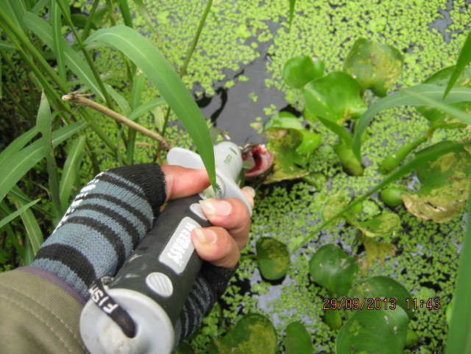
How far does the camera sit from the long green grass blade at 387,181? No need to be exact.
931 millimeters
